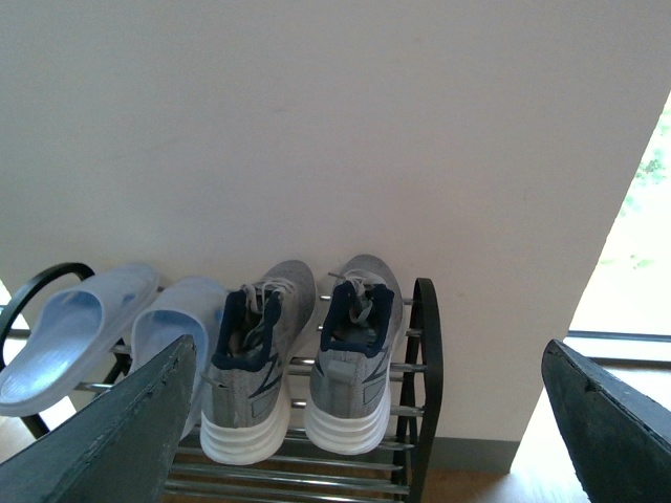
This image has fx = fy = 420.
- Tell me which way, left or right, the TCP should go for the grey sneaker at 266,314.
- Looks like left.
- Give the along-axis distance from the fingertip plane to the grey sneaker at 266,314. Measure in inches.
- About 9.3in.
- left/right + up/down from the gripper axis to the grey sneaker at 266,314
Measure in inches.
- It's 2.9in to the left and 6.9in down in the gripper's frame.
